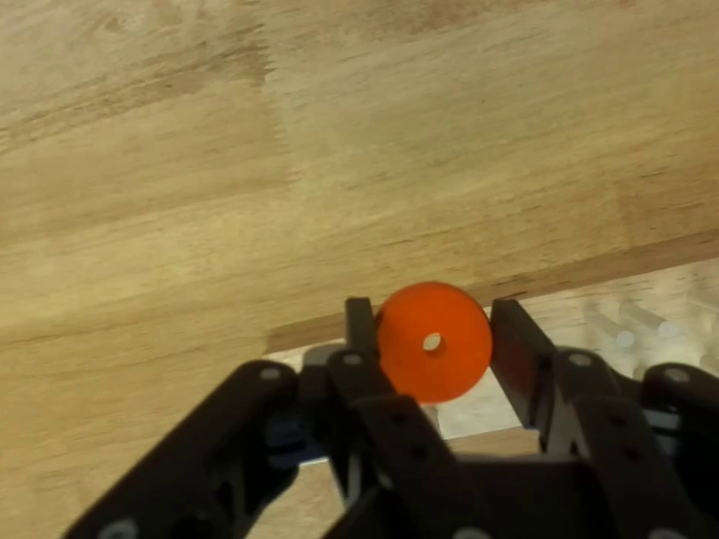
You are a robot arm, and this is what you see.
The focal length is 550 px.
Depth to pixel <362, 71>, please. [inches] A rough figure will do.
roughly 9 inches

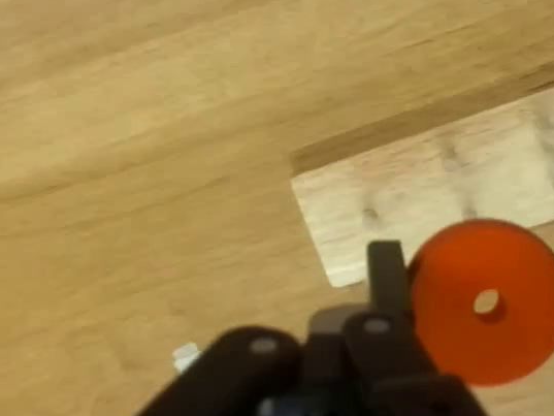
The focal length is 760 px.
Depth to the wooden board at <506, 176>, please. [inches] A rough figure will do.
roughly 12 inches

